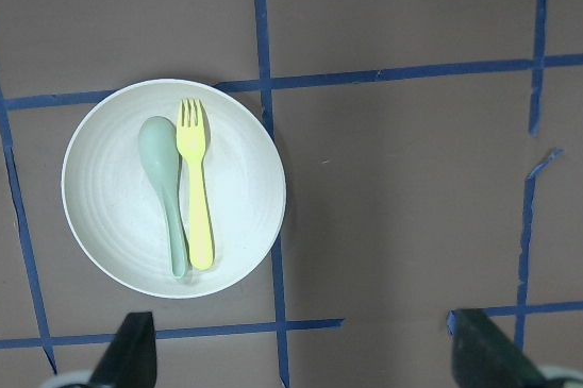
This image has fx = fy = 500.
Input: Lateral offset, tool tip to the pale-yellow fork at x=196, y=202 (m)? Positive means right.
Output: -0.083
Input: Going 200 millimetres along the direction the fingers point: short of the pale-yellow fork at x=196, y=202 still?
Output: Yes.
